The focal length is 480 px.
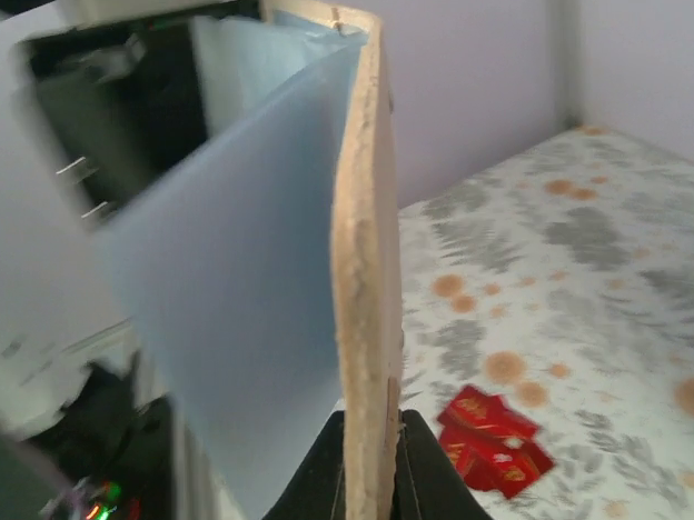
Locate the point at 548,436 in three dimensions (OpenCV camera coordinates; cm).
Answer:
(18.0, 15.7, 41.2)

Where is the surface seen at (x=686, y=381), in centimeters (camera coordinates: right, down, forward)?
(30.3, 10.9, 40.5)

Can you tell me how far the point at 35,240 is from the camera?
26.51 inches

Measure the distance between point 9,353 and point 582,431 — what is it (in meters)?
0.48

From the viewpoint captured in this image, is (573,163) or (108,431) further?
(573,163)

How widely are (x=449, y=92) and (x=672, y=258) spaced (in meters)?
0.39

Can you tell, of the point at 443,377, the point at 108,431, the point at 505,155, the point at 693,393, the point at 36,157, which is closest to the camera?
the point at 693,393

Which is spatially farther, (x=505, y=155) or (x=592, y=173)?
(x=505, y=155)

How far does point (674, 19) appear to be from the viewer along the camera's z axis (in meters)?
0.56

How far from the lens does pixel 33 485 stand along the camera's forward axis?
57.1 cm

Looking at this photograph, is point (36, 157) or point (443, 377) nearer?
point (443, 377)

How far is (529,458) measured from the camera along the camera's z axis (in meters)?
0.40

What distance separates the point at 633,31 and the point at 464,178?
12.44 inches

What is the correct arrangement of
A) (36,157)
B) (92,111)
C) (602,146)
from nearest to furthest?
1. (92,111)
2. (36,157)
3. (602,146)

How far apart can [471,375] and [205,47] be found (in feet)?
1.37

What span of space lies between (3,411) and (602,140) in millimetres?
818

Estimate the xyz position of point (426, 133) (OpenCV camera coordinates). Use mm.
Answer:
(127, -200, 754)

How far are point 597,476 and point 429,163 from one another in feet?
1.75

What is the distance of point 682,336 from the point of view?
17.29 inches

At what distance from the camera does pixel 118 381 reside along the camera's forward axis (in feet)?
1.56

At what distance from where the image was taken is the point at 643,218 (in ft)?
1.88

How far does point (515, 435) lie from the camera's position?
16.57 inches

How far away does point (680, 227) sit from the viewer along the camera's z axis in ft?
1.78
